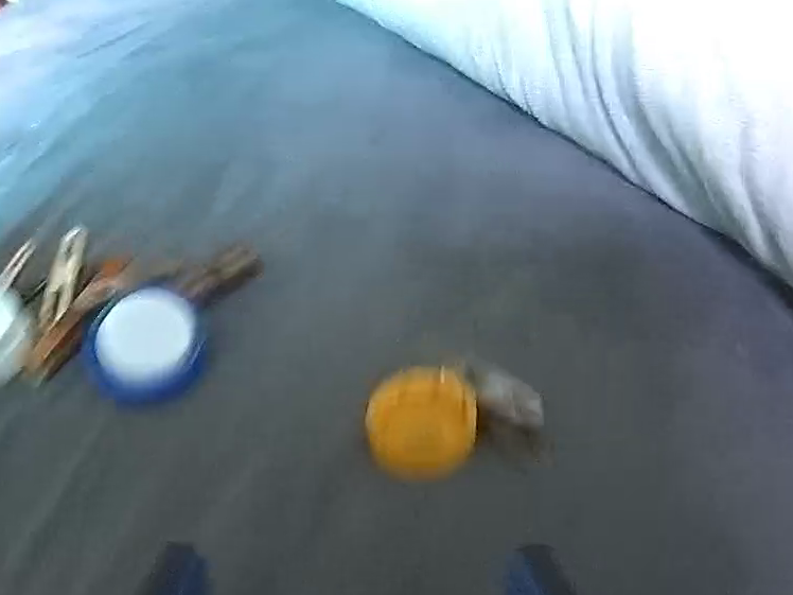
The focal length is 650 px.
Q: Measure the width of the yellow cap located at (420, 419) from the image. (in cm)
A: 2.8 cm.
